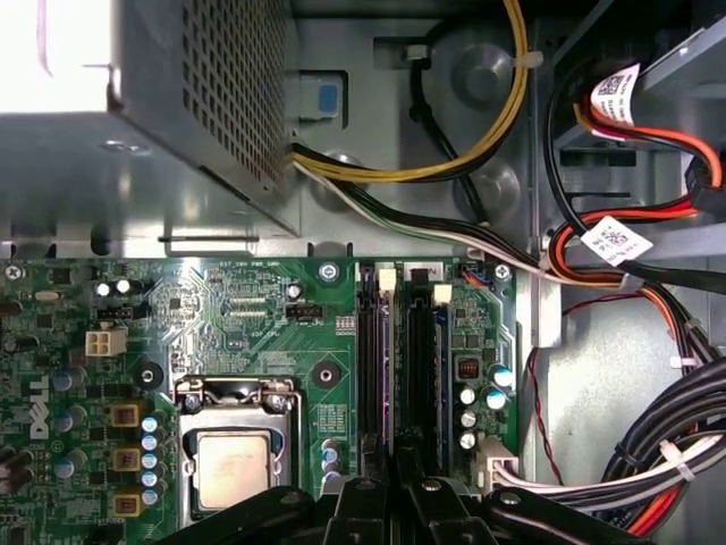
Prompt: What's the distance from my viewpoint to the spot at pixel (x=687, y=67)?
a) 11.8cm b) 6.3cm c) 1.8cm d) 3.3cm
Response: a

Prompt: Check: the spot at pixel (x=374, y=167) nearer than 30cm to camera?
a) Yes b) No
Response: a

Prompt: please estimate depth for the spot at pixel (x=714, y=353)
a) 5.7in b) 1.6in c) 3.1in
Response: a

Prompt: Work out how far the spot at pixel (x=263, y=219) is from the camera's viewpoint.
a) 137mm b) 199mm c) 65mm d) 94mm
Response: a

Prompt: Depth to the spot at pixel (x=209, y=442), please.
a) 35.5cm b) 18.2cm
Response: b

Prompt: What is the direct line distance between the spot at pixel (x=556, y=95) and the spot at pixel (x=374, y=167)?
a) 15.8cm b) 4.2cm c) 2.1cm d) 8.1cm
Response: d

